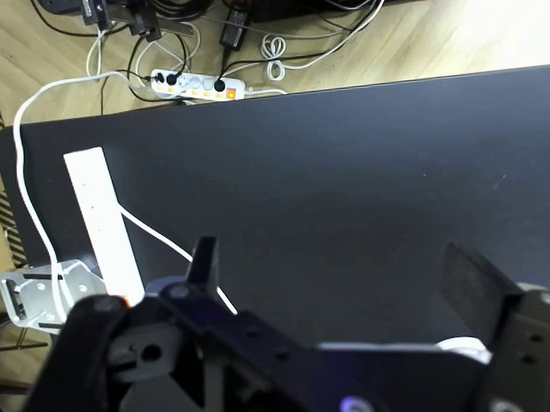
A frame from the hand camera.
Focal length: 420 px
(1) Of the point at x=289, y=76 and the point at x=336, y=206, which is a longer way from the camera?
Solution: The point at x=289, y=76
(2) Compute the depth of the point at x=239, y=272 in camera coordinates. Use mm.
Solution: 719 millimetres
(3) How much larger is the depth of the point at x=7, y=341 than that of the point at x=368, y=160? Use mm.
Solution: 1768 millimetres
